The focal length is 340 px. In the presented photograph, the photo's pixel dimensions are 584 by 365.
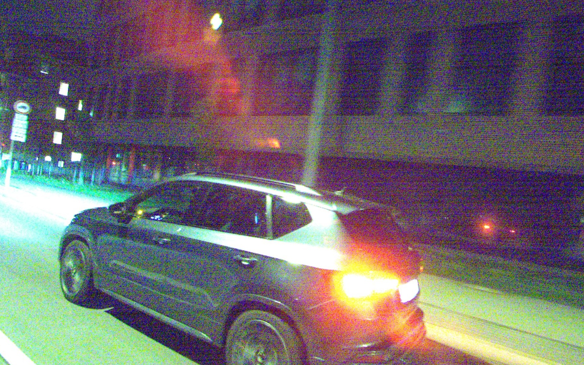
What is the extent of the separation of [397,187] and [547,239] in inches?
211

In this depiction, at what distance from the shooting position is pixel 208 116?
542 inches

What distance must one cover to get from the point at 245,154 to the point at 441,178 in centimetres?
1006

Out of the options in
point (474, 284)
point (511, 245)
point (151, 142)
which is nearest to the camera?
point (474, 284)

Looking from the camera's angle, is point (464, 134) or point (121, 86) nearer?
point (464, 134)

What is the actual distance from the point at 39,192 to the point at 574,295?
19334mm

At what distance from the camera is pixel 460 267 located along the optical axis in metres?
8.24

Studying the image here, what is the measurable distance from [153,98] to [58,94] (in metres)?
26.0

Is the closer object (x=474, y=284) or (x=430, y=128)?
(x=474, y=284)

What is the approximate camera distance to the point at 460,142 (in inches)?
435

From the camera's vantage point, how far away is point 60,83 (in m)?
40.1

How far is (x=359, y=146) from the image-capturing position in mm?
12947

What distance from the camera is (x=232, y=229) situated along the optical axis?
309 cm

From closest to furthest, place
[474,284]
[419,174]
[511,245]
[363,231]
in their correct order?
[363,231], [474,284], [511,245], [419,174]

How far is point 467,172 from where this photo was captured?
12.5 meters

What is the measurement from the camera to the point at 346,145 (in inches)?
522

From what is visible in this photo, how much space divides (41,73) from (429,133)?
43.9 meters

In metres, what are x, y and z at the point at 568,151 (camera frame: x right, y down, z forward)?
(7.79, -0.82, 9.57)

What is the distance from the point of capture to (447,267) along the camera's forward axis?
8.15 meters

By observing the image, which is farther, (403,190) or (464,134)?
(403,190)

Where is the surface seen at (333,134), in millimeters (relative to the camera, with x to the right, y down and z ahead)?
(1647, -1823, 13600)

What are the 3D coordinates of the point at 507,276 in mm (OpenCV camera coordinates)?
(5035, 2120, 7884)

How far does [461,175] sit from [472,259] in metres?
3.88
